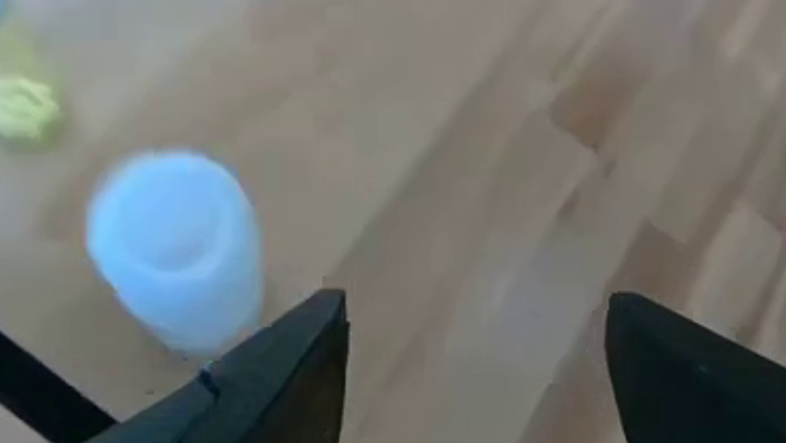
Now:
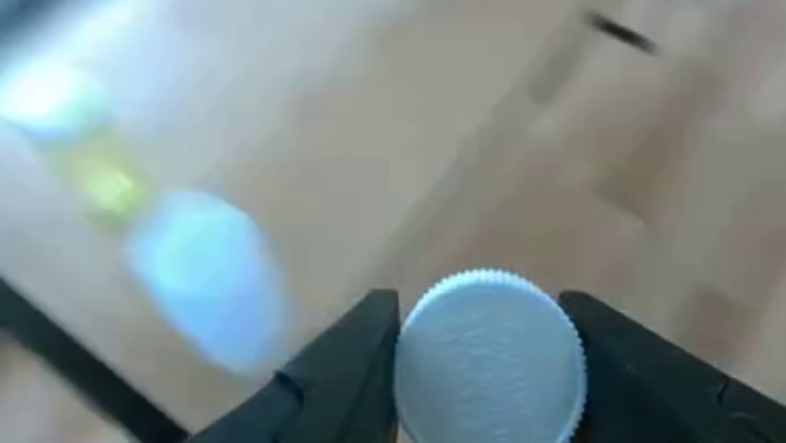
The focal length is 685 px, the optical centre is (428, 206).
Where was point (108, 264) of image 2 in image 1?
[13, 197]
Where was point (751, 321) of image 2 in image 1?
[692, 265]
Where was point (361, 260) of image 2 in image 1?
[339, 210]
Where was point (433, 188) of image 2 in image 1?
[422, 126]
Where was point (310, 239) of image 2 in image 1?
[277, 179]
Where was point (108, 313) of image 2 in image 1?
[16, 262]
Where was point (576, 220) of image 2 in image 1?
[529, 146]
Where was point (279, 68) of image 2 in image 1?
out of view
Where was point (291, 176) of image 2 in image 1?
[251, 96]
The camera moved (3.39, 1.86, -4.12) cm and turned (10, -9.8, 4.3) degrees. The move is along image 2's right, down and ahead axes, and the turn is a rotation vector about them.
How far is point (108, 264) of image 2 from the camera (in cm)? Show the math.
Same point in image 1: (13, 197)
Lens distortion: small
Corrected for the turn = (13, 197) rotated by (-10, 9.8, -4.3) degrees = (159, 339)
Disparity in y = 339 - 264 = 75 px
Pixels from centre = 339 - 206 = 133 px
Depth = (focal length · move down - pixels from centre · move ahead) / disparity = (685 · 1.86 - 133 · (-4.12)) / 75 = (1274.1 - (-547.96)) / 75 = 1822.06 / 75 = 24.3 cm
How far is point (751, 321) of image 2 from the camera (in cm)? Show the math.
Same point in image 1: (692, 265)
Lens distortion: small
Corrected for the turn = (692, 265) rotated by (-10, 9.8, -4.3) degrees = (858, 372)
Disparity in x = 858 - 751 = 107 px
Pixels from centre = 858 - 428 = 430 px
Depth = (focal length · move right - pixels from centre · move ahead) / disparity = (685 · 3.39 - 430 · (-4.12)) / 107 = (2322.15 - (-1771.6)) / 107 = 4093.75 / 107 = 38.3 cm
